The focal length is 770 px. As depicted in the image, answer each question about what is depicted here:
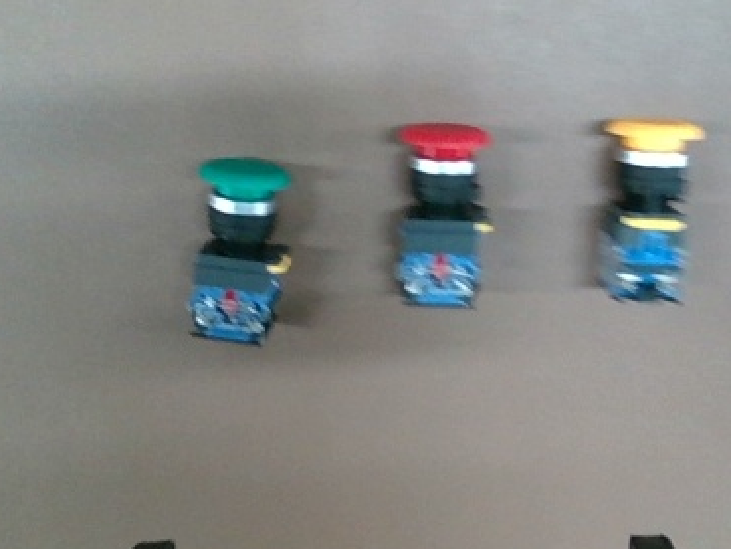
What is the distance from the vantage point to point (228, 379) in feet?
1.265

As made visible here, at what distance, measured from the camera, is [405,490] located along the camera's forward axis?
0.394 metres

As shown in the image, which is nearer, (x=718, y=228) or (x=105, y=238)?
(x=718, y=228)

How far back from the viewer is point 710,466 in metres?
0.376

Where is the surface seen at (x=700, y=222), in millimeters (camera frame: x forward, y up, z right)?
(343, 24, 156)

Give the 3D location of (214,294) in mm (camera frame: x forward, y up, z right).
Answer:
(344, -9, -65)

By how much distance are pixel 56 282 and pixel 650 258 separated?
0.899ft

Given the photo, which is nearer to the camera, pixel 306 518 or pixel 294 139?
pixel 294 139

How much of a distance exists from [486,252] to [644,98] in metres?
0.100

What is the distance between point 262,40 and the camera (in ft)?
1.113

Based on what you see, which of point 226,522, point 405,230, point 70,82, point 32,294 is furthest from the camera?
point 226,522

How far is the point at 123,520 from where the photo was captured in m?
0.413

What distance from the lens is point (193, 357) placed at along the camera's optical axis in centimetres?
38.4

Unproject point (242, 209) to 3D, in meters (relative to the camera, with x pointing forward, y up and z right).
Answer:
(0.331, 0.028, -0.051)

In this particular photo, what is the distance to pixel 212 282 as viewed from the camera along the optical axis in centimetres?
34.2

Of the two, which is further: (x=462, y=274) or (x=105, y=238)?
(x=105, y=238)

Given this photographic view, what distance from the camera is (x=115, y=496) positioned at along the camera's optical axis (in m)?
0.409

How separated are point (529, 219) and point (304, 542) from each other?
0.206m

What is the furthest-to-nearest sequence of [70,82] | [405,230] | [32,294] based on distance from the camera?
[32,294], [70,82], [405,230]

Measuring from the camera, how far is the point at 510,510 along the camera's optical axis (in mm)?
392

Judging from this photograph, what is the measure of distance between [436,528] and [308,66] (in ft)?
0.785

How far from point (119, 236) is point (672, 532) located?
315mm

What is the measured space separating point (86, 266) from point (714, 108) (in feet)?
0.980
